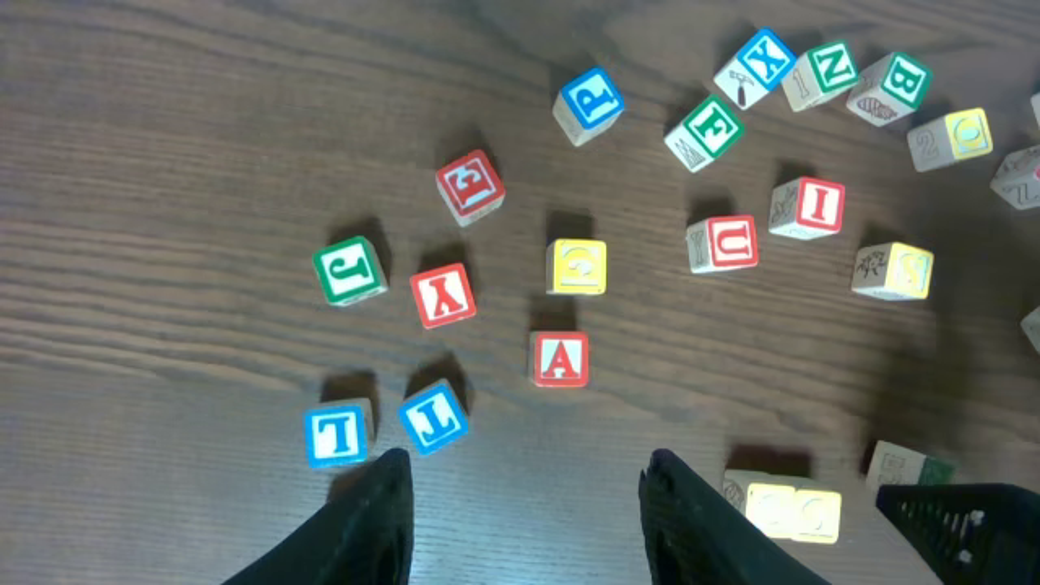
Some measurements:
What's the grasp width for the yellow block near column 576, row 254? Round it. Just about 0.03 m.
